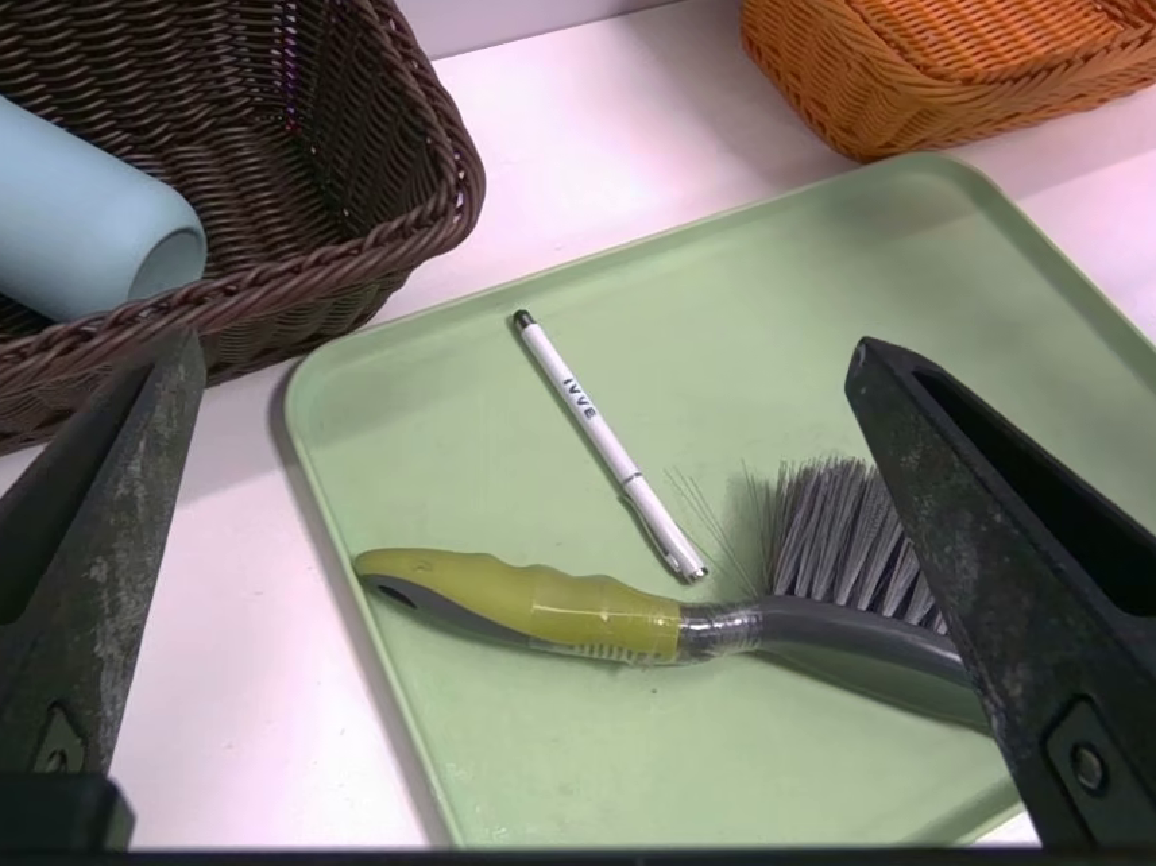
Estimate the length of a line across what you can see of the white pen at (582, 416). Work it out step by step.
True size ≈ 13.6 cm
Endpoints: (513, 317), (696, 578)
Size in pixels = √((696 - 513)² + (578 - 317)²) = 319 px
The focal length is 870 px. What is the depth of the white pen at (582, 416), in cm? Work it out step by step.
Distance = focal length × true size / size in pixels = 870 × 13.6 / 319 = 37.1 cm
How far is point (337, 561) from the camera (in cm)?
33.5
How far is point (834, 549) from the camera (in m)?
0.312
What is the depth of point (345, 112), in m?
0.379
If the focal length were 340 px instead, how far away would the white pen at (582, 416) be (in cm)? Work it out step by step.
Distance = focal length × true size / size in pixels = 340 × 13.6 / 319 = 14.5 cm
